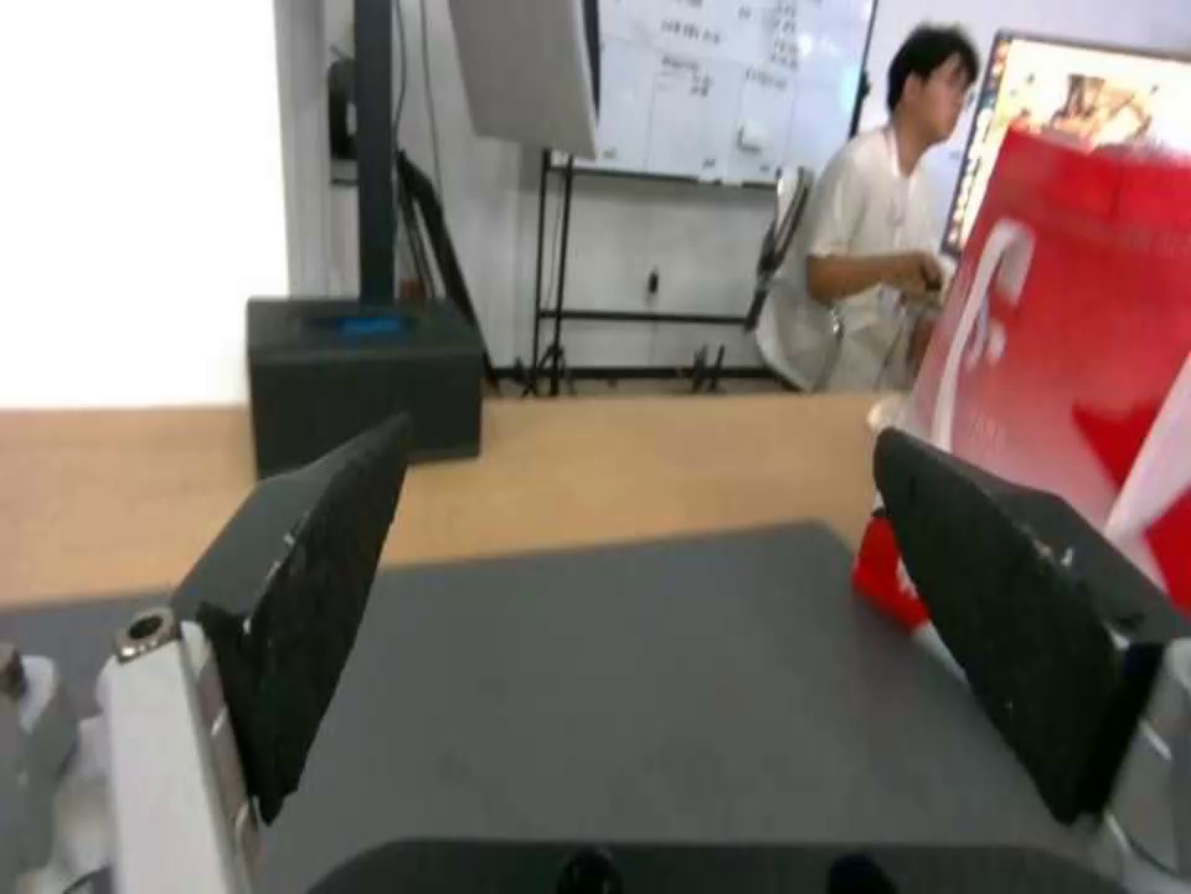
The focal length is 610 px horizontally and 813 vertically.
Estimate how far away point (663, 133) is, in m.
2.905
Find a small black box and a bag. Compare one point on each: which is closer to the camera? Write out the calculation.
Small black box: at (341, 364), depth ≈ 51.3 cm
Bag: at (1056, 368), depth ≈ 32.1 cm
Depths: 32.1 < 51.3
Closer to the camera: bag
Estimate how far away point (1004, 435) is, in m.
0.354
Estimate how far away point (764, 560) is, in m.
0.544
